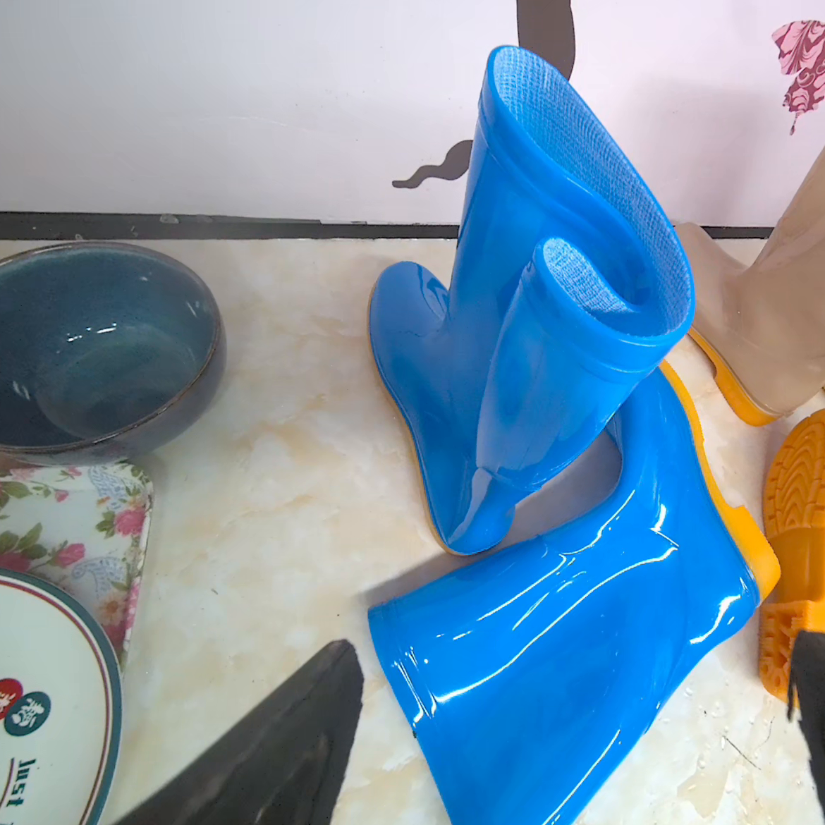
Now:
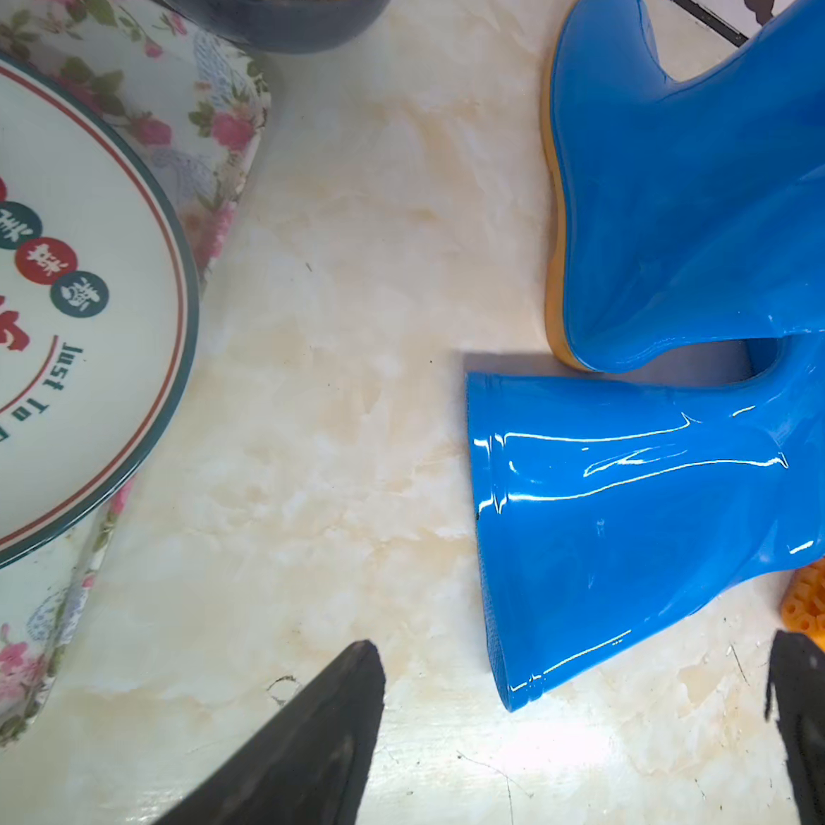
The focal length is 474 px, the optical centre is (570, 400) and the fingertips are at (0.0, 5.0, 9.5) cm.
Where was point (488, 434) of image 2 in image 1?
[397, 657]
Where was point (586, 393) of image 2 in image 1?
[470, 578]
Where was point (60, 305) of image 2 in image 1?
[13, 731]
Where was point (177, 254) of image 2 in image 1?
[94, 641]
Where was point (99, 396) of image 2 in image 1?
[52, 794]
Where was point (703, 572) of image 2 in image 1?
[643, 678]
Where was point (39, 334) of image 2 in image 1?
out of view
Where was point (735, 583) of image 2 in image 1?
[683, 674]
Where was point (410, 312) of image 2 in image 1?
[308, 582]
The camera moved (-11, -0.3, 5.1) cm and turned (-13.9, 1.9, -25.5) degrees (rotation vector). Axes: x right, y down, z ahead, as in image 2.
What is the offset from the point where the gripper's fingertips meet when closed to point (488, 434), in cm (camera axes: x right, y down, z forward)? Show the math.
Match in image 1: (397, 657)
Lens distortion: small
Without the rotation = (397, 657) rotated by (13.9, -1.9, 25.5) degrees = (328, 436)
Parallax in x = 328 - 488 = -160 px
Pixels from centre = 328 - 570 = -242 px
Depth = (focal length * move right - pixels from centre * move ahead) / parallax = (474 * (-11) - (-242) * 5.1) / (-160) = (-5214 - (-1234.2)) / (-160) = -3979.8 / (-160) = 24.9 cm
Right of the camera = (x - centre x) * depth / focal length = (488 - 570) * 24.9 / 474 = -4.3 cm
Down from the camera = (y - centre y) * depth / focal length = (434 - 400) * 24.9 / 474 = 1.8 cm
Offset = (right, down, depth) - fingertips = (-4.3, 1.8, 24.9) - (0.0, 5.0, 9.5) = (-4.3, -3.2, 15.4) cm
Would the fingertips close on that exact spot? no
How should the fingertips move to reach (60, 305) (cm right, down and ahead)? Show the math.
Match in image 1: (13, 731)
Lens distortion: small
Without the rotation = (13, 731) rotated by (13.9, -1.9, 25.5) degrees = (-48, 342)
Parallax in x = -48 - 60 = -108 px
Pixels from centre = -48 - 570 = -618 px
Depth = (focal length * move right - pixels from centre * move ahead) / parallax = (474 * (-11) - (-618) * 5.1) / (-108) = (-5214 - (-3151.8)) / (-108) = -2062.2 / (-108) = 19.1 cm
Right of the camera: about -20.7 cm
Down from the camera: about -3.6 cm
Offset = (right, down, depth) - fingertips = (-20.7, -3.6, 19.1) - (0.0, 5.0, 9.5) = (-20.7, -8.6, 9.6) cm
Would the fingertips close on that exact spot? no
